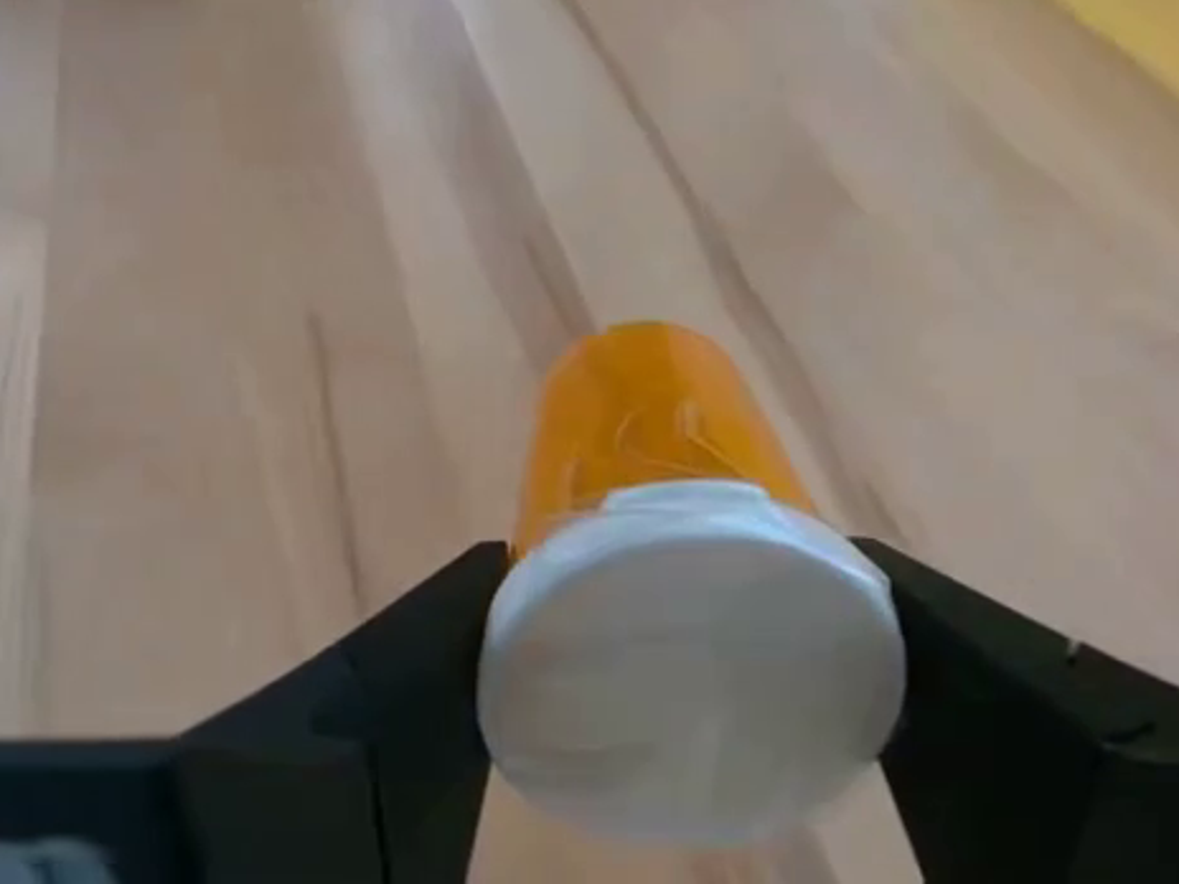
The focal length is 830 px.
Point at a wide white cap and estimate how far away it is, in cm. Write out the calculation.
Location: (692, 664)
Opposite edges: (481, 661), (903, 661)
Apparent size = 903 - 481 = 422 px
Real size ≈ 4.3 cm
Distance from the camera = focal length · real size / apparent size = 830 · 4.3 / 422 = 8.5 cm
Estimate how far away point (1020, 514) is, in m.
0.192
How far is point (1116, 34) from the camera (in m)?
0.317
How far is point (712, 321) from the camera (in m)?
0.224
